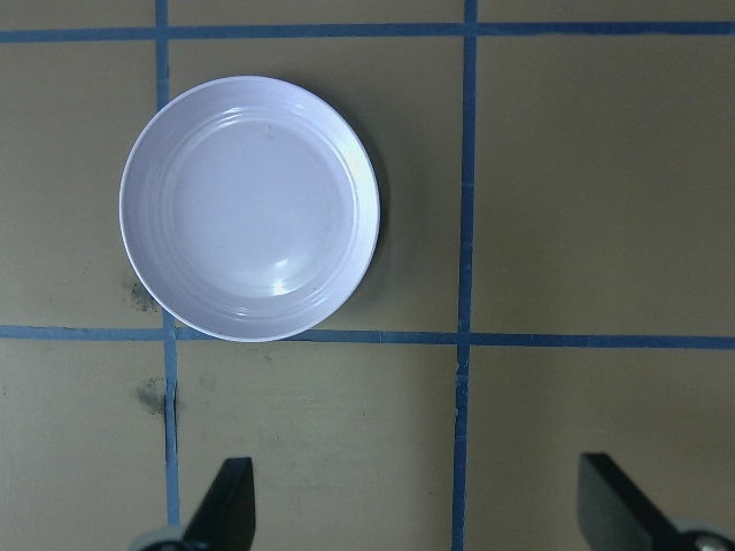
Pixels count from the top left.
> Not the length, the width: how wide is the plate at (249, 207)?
Approximately 19.7 cm
